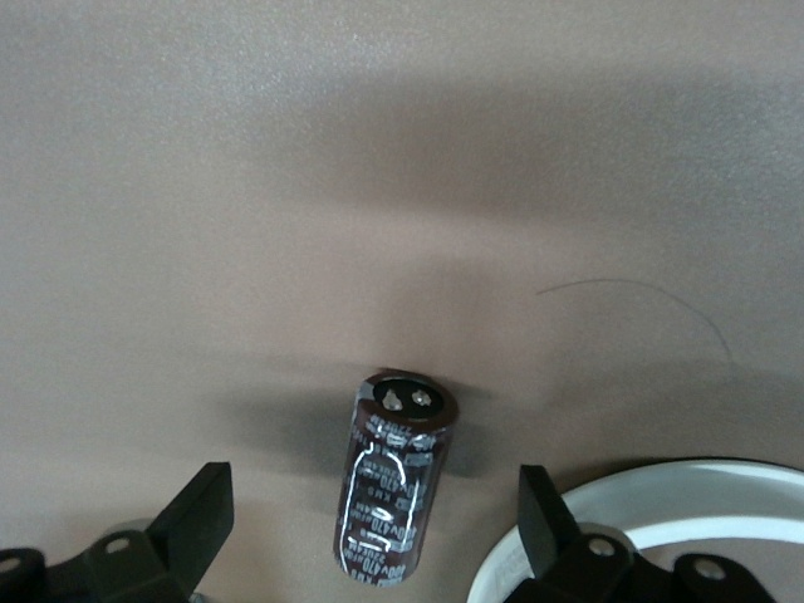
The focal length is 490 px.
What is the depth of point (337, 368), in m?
0.16
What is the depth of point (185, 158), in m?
0.14
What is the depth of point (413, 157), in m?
0.13
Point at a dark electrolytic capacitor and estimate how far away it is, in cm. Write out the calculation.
Location: (403, 417)
Opposite edges: (345, 467), (435, 489)
Apparent span = √((435 - 345)² + (489 - 467)²) = 93 px
True span ≈ 2.7 cm
Depth = focal length · true span / apparent span = 490 · 2.7 / 93 = 14.2 cm
